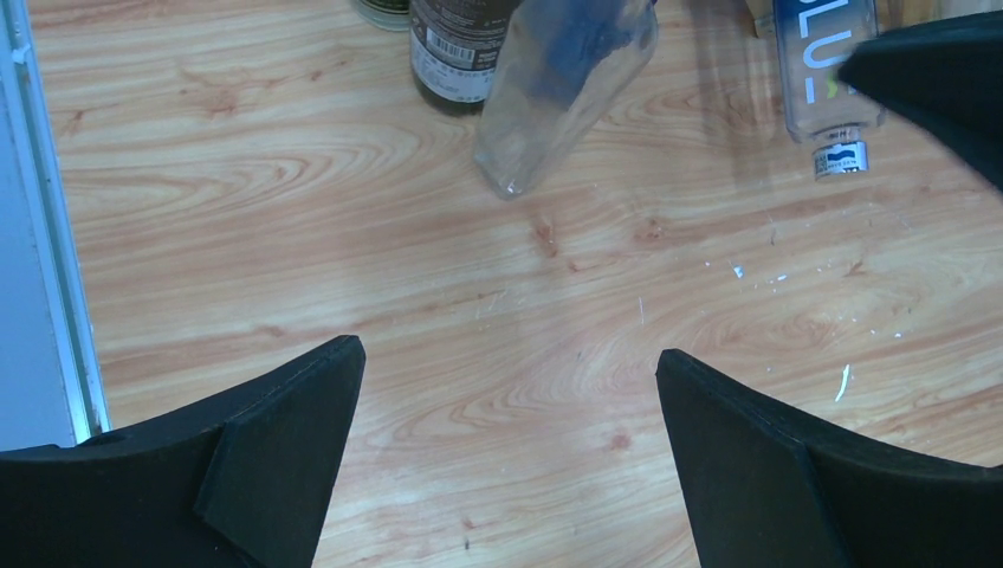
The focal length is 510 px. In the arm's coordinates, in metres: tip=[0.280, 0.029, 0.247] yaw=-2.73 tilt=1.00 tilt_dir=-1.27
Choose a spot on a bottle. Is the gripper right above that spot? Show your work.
Bottle: at (580, 44)
Spot straight below the gripper: (460, 350)
Offset right in the image ≈ 0.033 m
Offset up in the image ≈ 0.122 m
Image right, in the arm's axes = (cos(yaw), sin(yaw)) = (cos(-2.73), sin(-2.73)) = (-0.916, -0.400)
Image up, in the arm's axes = (-sin(yaw), cos(yaw)) = (0.400, -0.916)
Move = offset right × image right + offset up × image up = 0.033 × (-0.916, -0.400) + 0.122 × (0.400, -0.916) = (0.019, -0.125) m
Goal = tip + move = (0.280, 0.029) + (0.019, -0.125) = (0.299, -0.096) m
Length of the move = √(0.019² + (-0.125)²) = 0.126 m
Lined up (within 0.02 m)? 0.126 ≥ 0.02, so no
